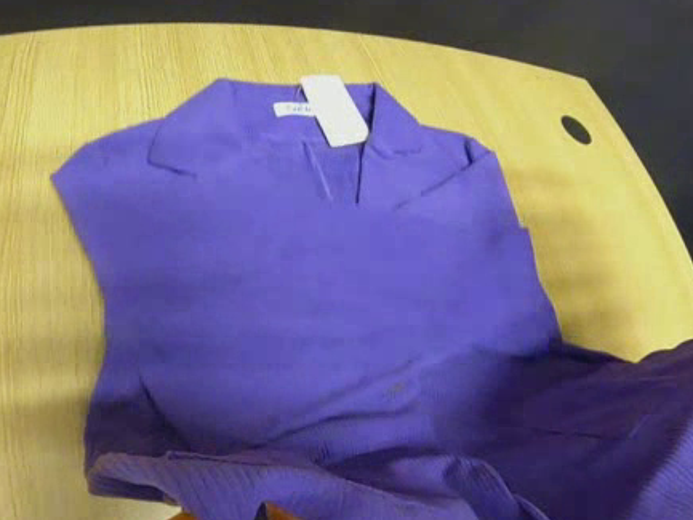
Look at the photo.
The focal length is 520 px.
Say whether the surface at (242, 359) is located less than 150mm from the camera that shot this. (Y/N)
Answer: N
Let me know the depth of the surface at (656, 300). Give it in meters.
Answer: 0.568m
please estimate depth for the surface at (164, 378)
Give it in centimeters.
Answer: 32.3cm
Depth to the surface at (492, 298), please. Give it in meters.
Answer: 0.452m
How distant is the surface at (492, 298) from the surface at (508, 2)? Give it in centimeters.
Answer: 43.6cm
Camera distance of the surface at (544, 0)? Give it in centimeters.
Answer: 55.0cm
